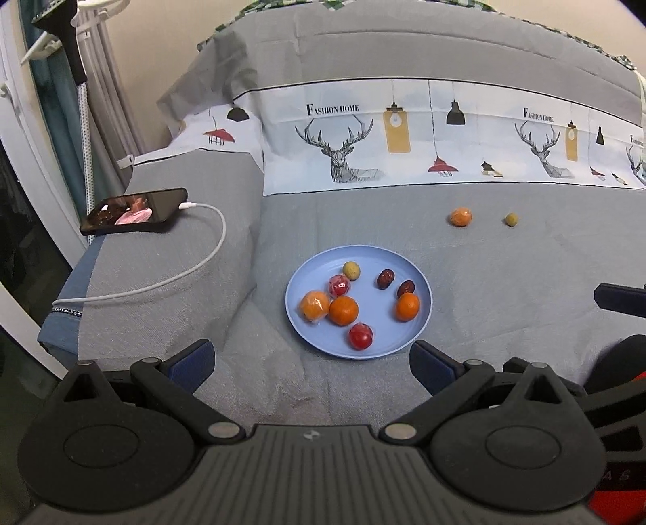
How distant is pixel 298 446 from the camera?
5.5 cm

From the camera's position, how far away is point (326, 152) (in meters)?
0.696

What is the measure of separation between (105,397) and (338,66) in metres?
0.751

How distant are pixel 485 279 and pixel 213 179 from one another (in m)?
0.454

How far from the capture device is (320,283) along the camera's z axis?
0.439 metres

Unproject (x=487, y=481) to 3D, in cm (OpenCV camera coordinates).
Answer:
(3.3, 4.0, 3.9)

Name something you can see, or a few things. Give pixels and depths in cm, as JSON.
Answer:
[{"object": "small green fruit", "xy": [512, 219], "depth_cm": 49.2}, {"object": "grey bedspread", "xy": [505, 290], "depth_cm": 39.7}, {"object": "phone", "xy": [135, 210], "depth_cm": 33.7}, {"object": "blue plate", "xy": [420, 323], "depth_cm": 36.7}]

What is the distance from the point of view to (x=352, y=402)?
1.044 ft

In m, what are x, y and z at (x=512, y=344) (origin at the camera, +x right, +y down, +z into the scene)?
(0.266, 0.100, 0.332)

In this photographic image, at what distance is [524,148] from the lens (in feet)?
2.151

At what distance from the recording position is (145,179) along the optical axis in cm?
42.5

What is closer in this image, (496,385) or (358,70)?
(496,385)

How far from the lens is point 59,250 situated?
2.538ft

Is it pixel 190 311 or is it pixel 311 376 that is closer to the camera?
pixel 190 311

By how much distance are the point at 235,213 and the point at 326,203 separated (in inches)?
9.64

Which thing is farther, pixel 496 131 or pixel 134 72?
pixel 134 72

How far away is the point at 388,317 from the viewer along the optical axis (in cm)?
39.0

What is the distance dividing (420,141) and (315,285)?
500 millimetres
